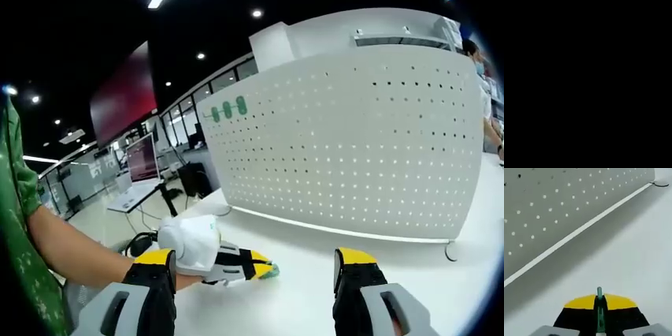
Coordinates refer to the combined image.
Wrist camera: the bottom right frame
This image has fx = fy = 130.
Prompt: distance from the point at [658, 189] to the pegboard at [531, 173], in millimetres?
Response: About 347 mm

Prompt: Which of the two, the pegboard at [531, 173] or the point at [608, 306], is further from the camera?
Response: The pegboard at [531, 173]

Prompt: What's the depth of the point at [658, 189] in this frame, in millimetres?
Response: About 324 mm

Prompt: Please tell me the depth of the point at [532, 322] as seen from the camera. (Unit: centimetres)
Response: About 15.7 cm

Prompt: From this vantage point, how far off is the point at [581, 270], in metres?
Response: About 0.201 m

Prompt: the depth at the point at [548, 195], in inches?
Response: About 8.0 in

